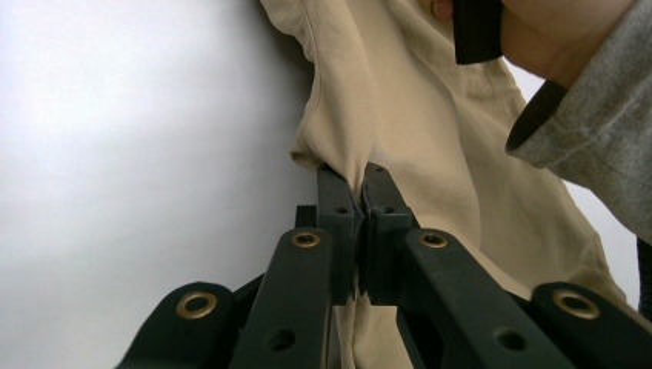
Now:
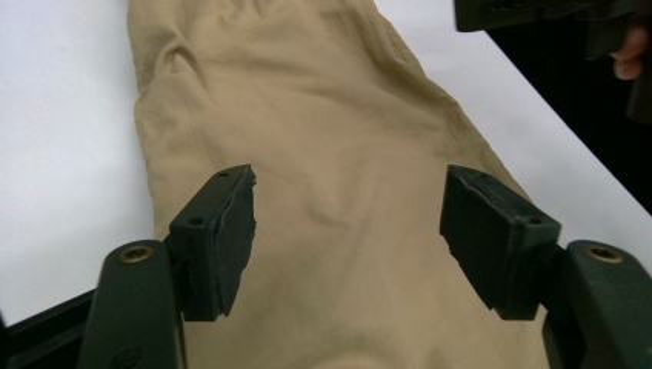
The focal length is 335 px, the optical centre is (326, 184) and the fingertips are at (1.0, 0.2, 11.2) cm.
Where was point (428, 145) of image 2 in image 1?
[464, 86]
